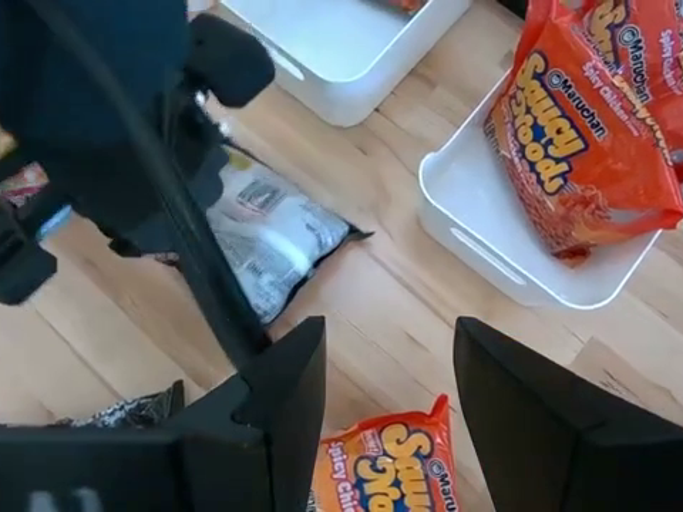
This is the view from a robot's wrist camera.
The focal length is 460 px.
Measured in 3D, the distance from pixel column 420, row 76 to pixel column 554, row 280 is 7.9 inches.
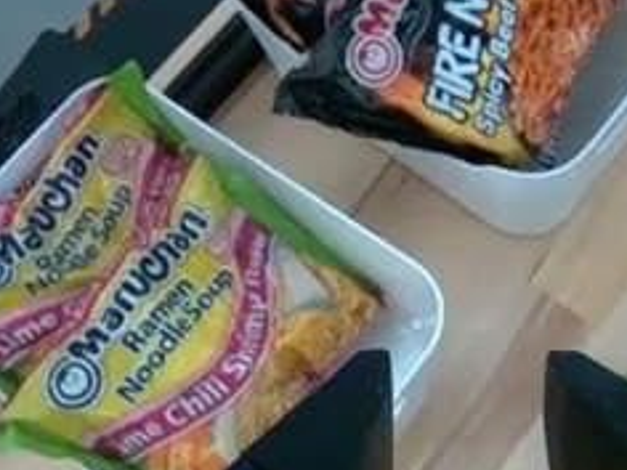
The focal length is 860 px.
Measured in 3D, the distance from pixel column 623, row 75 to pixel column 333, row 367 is 8.2 inches.
